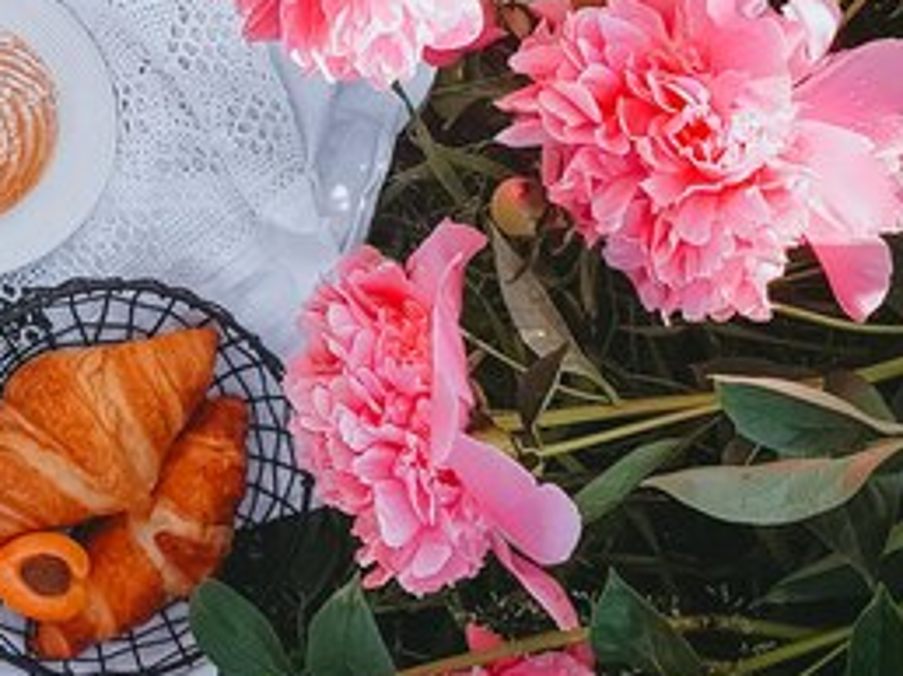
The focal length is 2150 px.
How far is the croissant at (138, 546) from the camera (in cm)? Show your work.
Endpoints: (248, 409), (39, 654)
Real size ≈ 23.3 cm
Apparent size = √((248 - 39)² + (654 - 409)²) = 322 px
Depth = focal length · real size / apparent size = 2150 · 23.3 / 322 = 155.6 cm
